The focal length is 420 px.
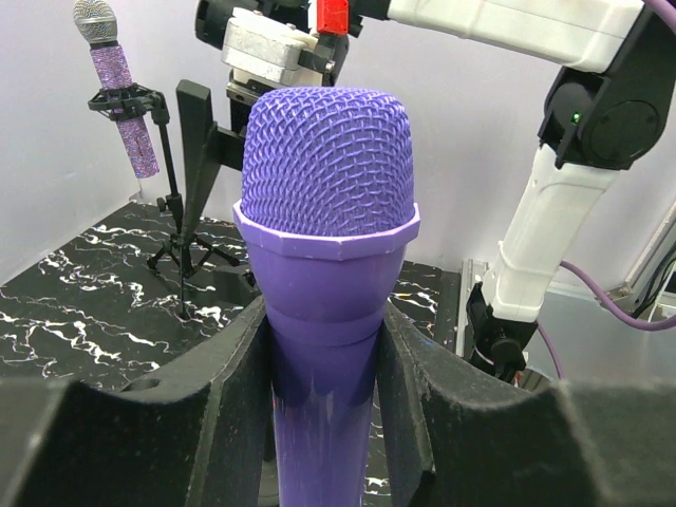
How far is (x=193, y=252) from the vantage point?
2.590 ft

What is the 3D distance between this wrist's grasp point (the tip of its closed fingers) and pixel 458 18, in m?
0.27

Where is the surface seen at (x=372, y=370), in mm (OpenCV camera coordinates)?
(12, 33, 122)

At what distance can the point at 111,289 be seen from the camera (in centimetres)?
69.1

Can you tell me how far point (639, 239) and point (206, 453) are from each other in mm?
845

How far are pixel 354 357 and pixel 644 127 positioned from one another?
0.36m

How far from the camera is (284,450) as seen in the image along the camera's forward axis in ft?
0.45

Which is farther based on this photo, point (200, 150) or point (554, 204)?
point (554, 204)

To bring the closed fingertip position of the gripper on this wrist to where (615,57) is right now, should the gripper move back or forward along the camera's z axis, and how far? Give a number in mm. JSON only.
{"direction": "forward", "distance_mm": 164}

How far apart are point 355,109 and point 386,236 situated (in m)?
0.03

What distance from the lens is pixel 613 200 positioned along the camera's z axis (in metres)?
0.68

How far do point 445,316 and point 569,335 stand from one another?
204 millimetres

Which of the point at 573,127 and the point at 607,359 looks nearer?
the point at 573,127

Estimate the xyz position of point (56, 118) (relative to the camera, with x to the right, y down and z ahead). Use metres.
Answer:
(-0.487, -0.246, 0.728)

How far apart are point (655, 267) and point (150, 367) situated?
0.81m

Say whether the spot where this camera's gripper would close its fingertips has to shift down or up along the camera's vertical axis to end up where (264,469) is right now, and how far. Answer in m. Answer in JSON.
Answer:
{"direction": "down", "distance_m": 0.221}

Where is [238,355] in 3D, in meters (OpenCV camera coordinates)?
(-0.020, 0.022, 0.091)

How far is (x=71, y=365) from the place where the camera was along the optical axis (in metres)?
0.56

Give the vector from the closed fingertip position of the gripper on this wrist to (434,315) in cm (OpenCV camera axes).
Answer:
(17.6, 7.9, 54.0)

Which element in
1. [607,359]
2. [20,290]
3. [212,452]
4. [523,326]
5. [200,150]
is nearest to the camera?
[212,452]

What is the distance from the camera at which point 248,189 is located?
98 millimetres

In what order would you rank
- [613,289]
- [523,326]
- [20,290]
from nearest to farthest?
[523,326] < [20,290] < [613,289]

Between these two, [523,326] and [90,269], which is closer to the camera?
[523,326]

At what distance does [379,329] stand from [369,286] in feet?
0.07

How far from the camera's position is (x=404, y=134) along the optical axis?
9.4 centimetres

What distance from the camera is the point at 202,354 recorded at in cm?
9.2

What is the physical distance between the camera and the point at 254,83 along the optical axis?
27.2 cm
